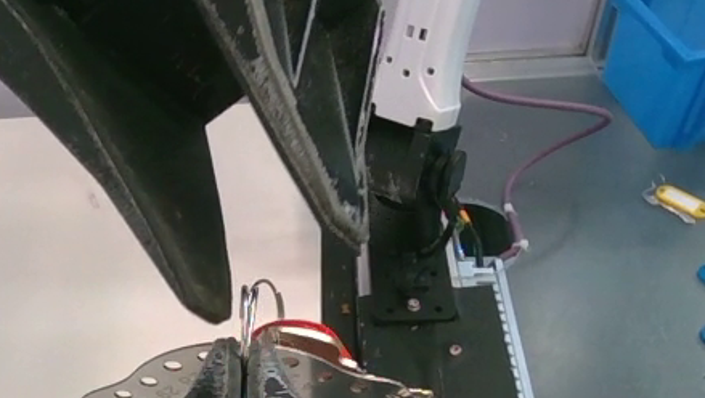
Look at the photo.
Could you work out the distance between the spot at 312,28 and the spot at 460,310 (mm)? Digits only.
458

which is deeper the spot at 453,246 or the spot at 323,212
spot at 453,246

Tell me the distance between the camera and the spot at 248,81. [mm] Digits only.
145

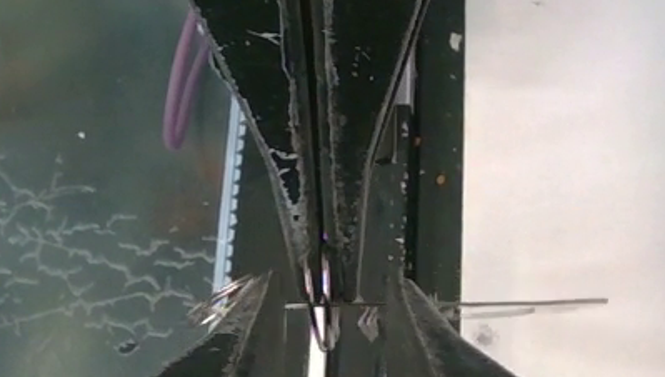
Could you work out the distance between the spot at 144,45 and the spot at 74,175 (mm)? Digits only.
112

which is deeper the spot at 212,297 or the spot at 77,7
spot at 77,7

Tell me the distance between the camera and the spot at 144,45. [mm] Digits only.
555

